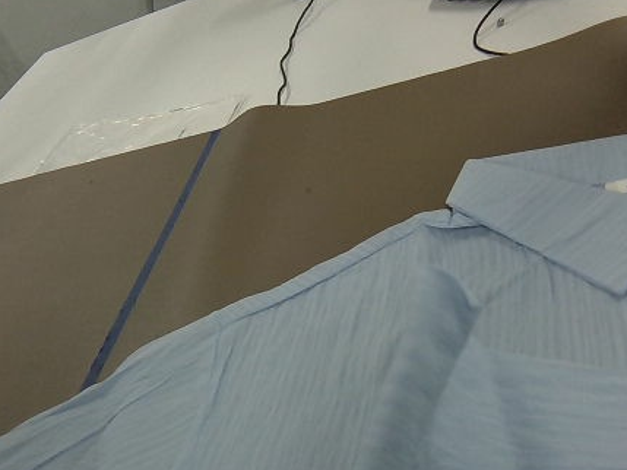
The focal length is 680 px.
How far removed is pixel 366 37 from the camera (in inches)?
34.31

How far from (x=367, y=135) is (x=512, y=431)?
0.894 ft

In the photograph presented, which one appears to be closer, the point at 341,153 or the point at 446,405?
the point at 446,405

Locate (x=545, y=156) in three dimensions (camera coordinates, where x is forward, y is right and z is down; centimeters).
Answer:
(40.7, 13.8, -4.7)

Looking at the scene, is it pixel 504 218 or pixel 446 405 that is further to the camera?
pixel 504 218

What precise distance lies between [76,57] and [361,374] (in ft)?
3.917

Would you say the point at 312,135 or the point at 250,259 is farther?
the point at 312,135

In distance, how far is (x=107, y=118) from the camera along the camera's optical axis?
1039mm

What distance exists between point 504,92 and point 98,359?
0.331 m

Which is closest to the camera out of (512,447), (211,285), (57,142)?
(512,447)

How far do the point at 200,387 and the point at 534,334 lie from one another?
0.184 meters

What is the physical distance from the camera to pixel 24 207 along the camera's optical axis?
0.670m

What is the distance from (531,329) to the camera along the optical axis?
32.5 cm

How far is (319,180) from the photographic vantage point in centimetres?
48.9

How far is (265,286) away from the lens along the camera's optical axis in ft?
1.405

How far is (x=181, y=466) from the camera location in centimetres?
34.9

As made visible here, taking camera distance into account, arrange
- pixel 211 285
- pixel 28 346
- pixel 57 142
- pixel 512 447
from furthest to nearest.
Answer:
pixel 57 142 → pixel 28 346 → pixel 211 285 → pixel 512 447

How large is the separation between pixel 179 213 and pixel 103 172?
0.158 meters

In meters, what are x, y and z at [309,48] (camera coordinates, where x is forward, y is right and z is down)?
(0.917, -0.006, -0.253)

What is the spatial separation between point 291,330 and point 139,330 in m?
0.120

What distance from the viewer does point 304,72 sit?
871mm

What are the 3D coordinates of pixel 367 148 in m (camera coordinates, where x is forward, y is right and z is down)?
(0.493, 0.039, -0.063)

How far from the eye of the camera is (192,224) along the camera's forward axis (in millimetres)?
516
